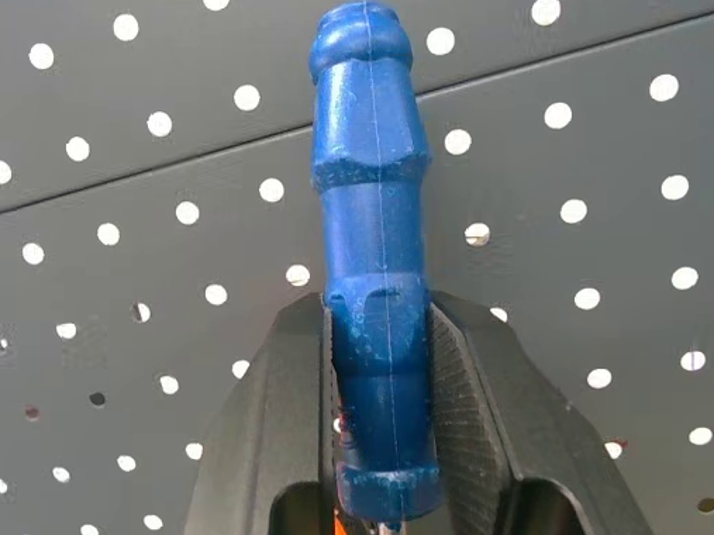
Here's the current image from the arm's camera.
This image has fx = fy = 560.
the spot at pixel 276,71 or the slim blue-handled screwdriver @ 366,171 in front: The slim blue-handled screwdriver @ 366,171.
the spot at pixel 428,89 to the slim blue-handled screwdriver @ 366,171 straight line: 5.5 centimetres.
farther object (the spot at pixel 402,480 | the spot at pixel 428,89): The spot at pixel 428,89.
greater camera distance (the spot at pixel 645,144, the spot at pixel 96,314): The spot at pixel 96,314.
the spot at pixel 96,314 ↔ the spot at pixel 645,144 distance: 14.9 centimetres.
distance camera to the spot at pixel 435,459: 9.2 centimetres.
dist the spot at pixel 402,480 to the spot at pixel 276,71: 9.7 centimetres.
